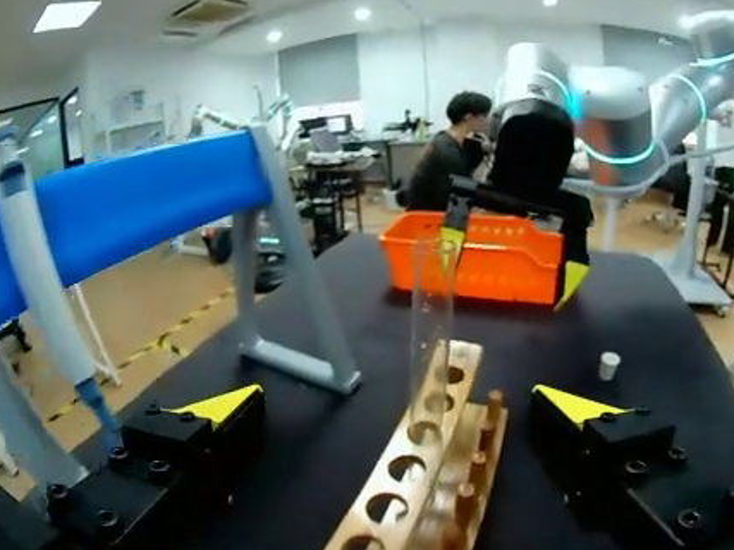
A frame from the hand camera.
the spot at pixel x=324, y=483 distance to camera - 268 millimeters
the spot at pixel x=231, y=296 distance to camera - 2357 millimeters
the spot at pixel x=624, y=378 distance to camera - 322 millimeters
